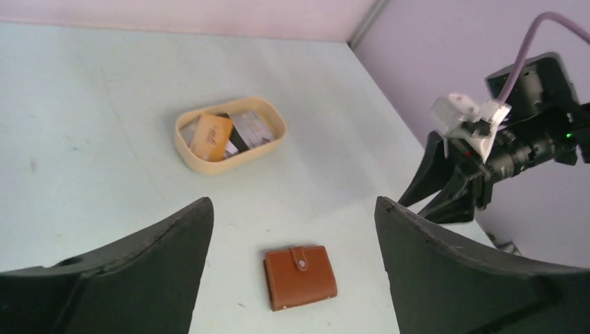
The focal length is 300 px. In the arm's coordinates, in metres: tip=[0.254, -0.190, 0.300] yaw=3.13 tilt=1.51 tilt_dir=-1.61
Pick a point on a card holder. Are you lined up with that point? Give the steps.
Card holder: at (298, 268)
Where the gripper would land if lowered vertically: (194, 310)
Gap right in the image: about 0.132 m
Gap up in the image: about 0.064 m
Image right, in the arm's axes = (cos(yaw), sin(yaw)) = (cos(3.13), sin(3.13)) = (-1.000, 0.012)
Image up, in the arm's axes = (-sin(yaw), cos(yaw)) = (-0.012, -1.000)
Move = gap right * image right + gap up * image up = 0.132 * (-1.000, 0.012) + 0.064 * (-0.012, -1.000) = (-0.133, -0.062) m
Target = tip + move = (0.254, -0.190) + (-0.133, -0.062) = (0.121, -0.252) m
Distance to move = sqrt((-0.133)^2 + (-0.062)^2) = 0.147 m
Lined up (within 0.02 m)? 0.147 >= 0.02, so no
